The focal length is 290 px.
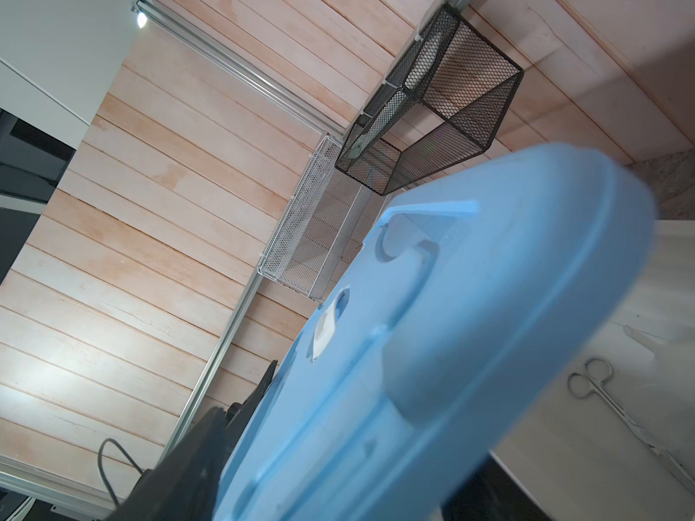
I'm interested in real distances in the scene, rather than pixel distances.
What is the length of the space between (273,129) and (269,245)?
0.30 meters

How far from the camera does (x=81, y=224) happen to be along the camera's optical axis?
63.6cm

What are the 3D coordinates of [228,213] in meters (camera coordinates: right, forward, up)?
(-0.311, 0.726, 0.114)

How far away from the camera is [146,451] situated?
68.4 centimetres

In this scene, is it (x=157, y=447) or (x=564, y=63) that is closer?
(x=564, y=63)

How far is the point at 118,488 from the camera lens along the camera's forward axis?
67.2 centimetres

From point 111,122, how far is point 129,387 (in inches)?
23.60

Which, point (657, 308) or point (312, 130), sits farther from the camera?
point (312, 130)

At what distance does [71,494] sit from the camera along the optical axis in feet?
2.01

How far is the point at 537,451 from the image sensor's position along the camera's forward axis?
413mm

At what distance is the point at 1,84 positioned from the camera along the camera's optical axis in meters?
1.35

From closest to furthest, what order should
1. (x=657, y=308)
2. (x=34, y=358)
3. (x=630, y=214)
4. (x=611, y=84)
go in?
1. (x=630, y=214)
2. (x=657, y=308)
3. (x=611, y=84)
4. (x=34, y=358)

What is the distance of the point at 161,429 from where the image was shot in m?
0.69

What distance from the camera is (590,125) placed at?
17.96 inches

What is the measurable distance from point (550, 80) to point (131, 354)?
0.96 metres

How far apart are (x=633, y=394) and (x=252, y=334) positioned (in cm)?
70.0

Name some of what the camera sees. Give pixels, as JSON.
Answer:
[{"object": "clear round flask", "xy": [688, 356]}]

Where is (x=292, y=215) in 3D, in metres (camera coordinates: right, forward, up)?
(-0.133, 0.667, 0.099)
